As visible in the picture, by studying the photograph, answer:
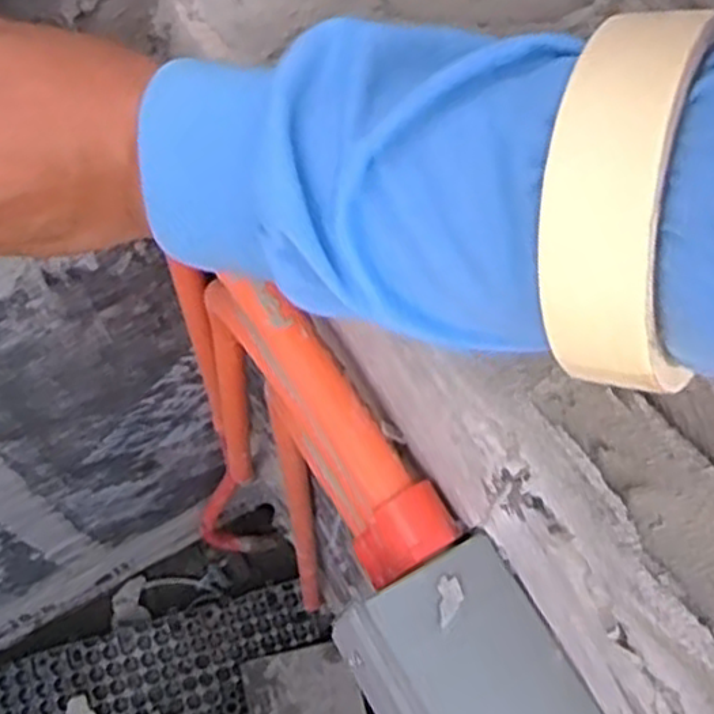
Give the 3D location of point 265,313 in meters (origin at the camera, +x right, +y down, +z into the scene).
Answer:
(-0.037, -0.018, 0.369)

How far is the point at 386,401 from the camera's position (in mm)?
365

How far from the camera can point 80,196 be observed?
0.278m

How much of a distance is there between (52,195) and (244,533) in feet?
3.579

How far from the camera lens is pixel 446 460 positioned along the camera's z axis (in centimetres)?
32.8

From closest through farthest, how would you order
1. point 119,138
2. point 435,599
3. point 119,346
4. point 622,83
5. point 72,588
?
point 622,83 → point 119,138 → point 435,599 → point 119,346 → point 72,588

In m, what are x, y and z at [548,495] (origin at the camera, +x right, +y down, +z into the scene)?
(0.058, 0.042, 0.279)

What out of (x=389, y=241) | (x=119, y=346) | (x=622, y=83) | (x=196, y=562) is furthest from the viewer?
(x=196, y=562)

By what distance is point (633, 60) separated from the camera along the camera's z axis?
201mm

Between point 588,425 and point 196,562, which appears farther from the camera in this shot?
point 196,562

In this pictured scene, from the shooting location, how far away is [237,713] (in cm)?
122.4

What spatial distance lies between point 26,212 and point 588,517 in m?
0.193

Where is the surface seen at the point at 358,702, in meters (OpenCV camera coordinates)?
(0.002, 0.465, 1.237)

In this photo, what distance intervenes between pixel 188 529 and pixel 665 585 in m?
1.093

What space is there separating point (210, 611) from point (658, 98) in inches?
47.24

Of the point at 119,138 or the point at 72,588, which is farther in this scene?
the point at 72,588

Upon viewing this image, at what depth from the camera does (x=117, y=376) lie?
684 mm

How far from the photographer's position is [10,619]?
1.175m

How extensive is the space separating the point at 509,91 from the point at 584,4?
133mm

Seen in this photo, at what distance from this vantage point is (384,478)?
0.347 meters

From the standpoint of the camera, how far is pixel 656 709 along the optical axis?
0.879 feet

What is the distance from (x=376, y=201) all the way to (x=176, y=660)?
1.149 metres

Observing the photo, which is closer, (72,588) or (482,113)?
(482,113)
